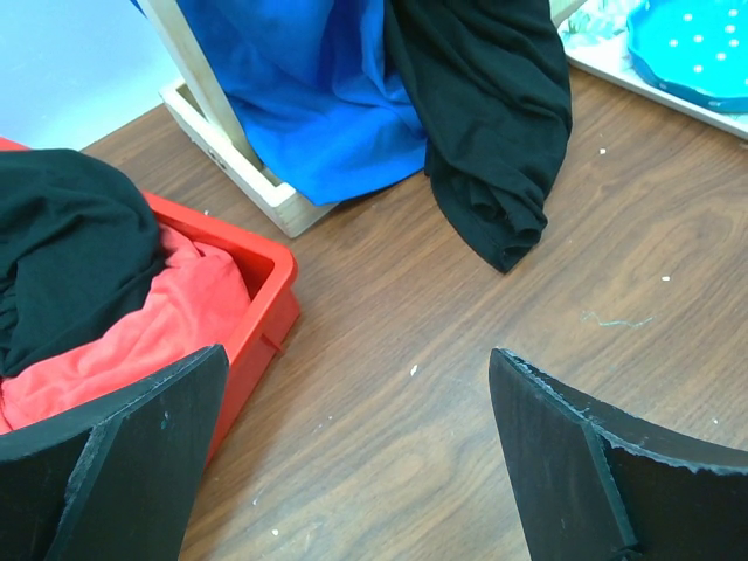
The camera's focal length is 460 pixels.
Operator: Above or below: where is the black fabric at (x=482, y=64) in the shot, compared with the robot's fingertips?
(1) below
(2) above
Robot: (2)
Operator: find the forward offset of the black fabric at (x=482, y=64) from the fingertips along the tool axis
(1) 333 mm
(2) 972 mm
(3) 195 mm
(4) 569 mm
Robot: (1)
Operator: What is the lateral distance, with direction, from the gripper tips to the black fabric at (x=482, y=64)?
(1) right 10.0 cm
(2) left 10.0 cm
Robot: (1)
